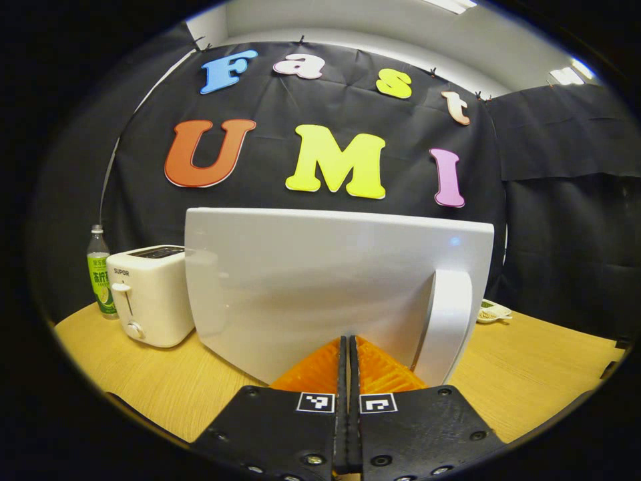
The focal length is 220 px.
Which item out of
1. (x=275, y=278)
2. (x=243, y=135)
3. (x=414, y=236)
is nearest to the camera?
(x=414, y=236)

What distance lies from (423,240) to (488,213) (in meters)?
0.96

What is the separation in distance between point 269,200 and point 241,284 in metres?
0.50

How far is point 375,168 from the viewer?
70.1 cm

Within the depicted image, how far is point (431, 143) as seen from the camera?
0.73 metres

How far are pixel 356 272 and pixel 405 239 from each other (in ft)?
0.13

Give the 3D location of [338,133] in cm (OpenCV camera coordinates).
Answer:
(5.2, -43.9, 68.1)

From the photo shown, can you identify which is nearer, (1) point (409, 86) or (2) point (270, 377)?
(2) point (270, 377)

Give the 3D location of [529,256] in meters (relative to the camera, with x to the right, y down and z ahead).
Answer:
(0.942, 0.079, 0.623)

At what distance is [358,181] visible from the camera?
692 millimetres

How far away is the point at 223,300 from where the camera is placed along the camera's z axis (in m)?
0.20

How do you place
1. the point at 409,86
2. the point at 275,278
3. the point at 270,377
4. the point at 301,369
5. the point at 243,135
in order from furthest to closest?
the point at 409,86, the point at 243,135, the point at 270,377, the point at 275,278, the point at 301,369

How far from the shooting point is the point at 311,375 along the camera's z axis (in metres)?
0.09

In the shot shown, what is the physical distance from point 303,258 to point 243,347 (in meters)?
0.14

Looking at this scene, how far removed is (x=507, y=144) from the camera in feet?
2.31

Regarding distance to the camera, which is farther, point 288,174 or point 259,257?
point 288,174

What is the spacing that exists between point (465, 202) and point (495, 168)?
0.38 meters

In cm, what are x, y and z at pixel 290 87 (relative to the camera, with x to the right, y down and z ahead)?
(-15.1, -68.0, 63.1)

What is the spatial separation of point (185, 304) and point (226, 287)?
0.600 feet

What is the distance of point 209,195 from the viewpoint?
23.31 inches

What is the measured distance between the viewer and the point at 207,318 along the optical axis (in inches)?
8.71

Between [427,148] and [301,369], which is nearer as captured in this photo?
[301,369]

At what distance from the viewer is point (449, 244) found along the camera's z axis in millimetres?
117
